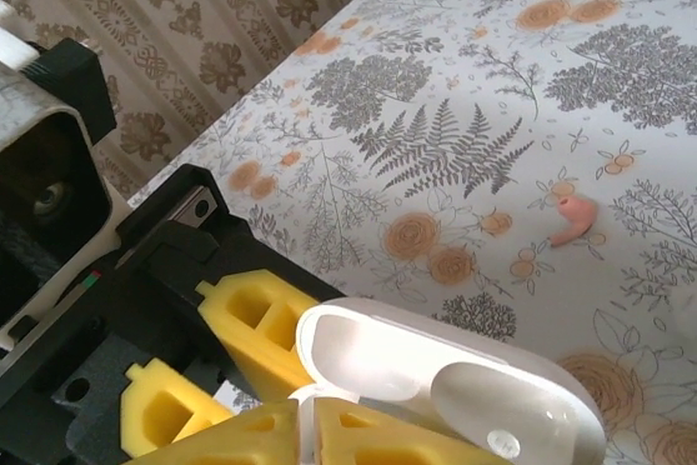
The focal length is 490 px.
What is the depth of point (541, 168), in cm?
31.8
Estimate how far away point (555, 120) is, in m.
0.34
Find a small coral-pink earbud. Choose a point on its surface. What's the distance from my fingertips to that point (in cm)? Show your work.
Where the fingertips would meet: at (307, 420), depth ≈ 9.3 cm
Small coral-pink earbud: at (578, 210), depth ≈ 26.9 cm
Ahead = object depth - fingertip depth = 26.9 - 9.3 = 17.6 cm
Right of the fingertips ≈ 15.4 cm
Down from the fingertips ≈ -4.9 cm
Straight-line distance = √(ahead² + right² + down²) = √(17.6² + 15.4² + (-4.9)²) = 23.9 cm
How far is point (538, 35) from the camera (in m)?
0.40
